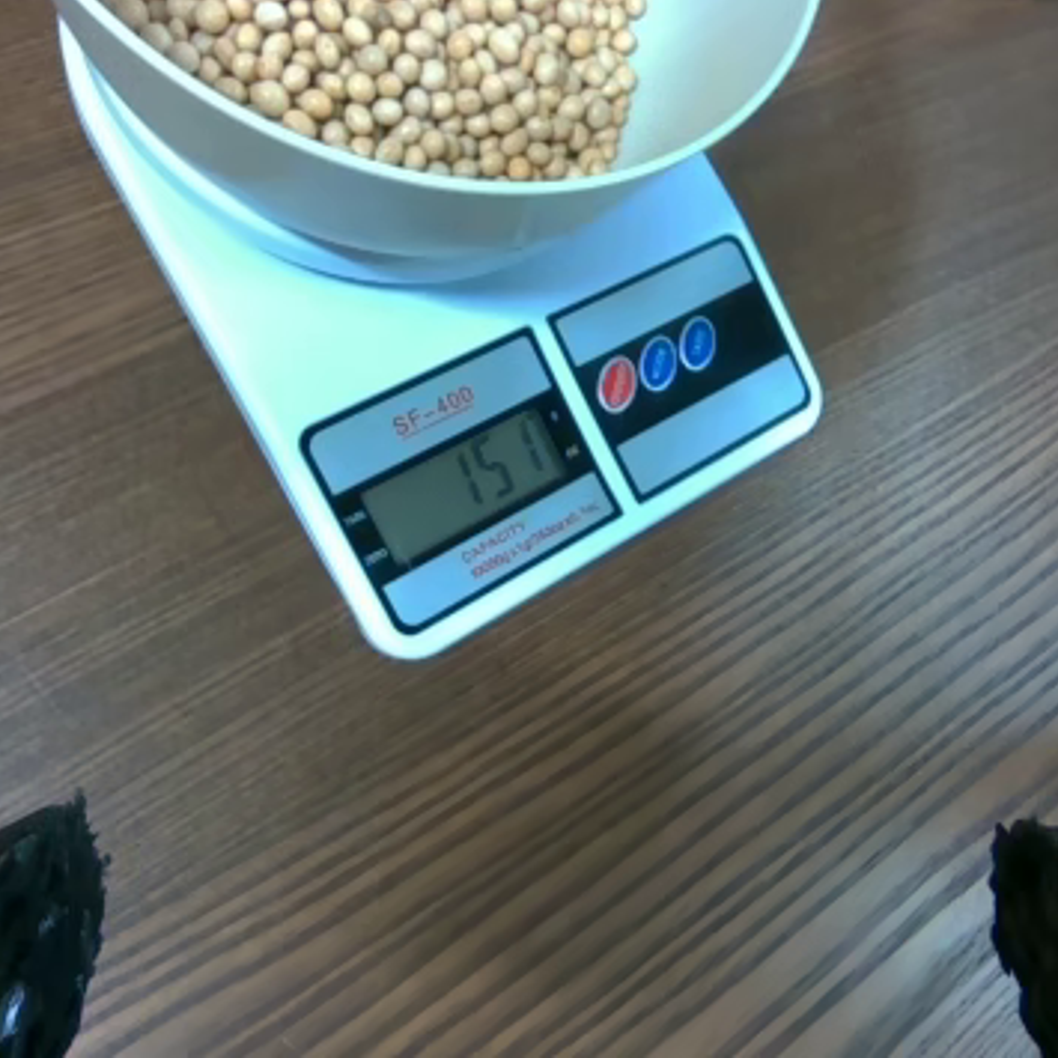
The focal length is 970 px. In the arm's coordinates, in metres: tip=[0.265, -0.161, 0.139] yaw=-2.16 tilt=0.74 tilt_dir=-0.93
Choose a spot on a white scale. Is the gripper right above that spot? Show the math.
White scale: pixel (499, 412)
Going straight down, the gripper lands at: (380, 795)
Offset right in the image ≈ 0.023 m
Offset up in the image ≈ 0.096 m
Image right, in the arm's axes = (cos(yaw), sin(yaw)) = (cos(-2.16), sin(-2.16)) = (-0.556, -0.831)
Image up, in the arm's axes = (-sin(yaw), cos(yaw)) = (0.831, -0.556)
Move = offset right * image right + offset up * image up = 0.023 * (-0.556, -0.831) + 0.096 * (0.831, -0.556) = (0.067, -0.072) m
Target = tip + move = (0.265, -0.161) + (0.067, -0.072) = (0.332, -0.233) m
Length of the move = sqrt(0.067^2 + (-0.072)^2) = 0.098 m
Lined up (within 0.02 m)? 0.098 >= 0.02, so no
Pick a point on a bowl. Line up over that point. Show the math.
Bowl: pixel (719, 31)
Going straight down, the gripper lands at: (380, 795)
Offset right in the image ≈ 0.060 m
Offset up in the image ≈ 0.177 m
Image right, in the arm's axes = (cos(yaw), sin(yaw)) = (cos(-2.16), sin(-2.16)) = (-0.556, -0.831)
Image up, in the arm's axes = (-sin(yaw), cos(yaw)) = (0.831, -0.556)
Move = offset right * image right + offset up * image up = 0.060 * (-0.556, -0.831) + 0.177 * (0.831, -0.556) = (0.114, -0.148) m
Target = tip + move = (0.265, -0.161) + (0.114, -0.148) = (0.379, -0.309) m
Length of the move = sqrt(0.114^2 + (-0.148)^2) = 0.187 m
Lined up before the move (within 0.02 m)? 0.187 >= 0.02, so no
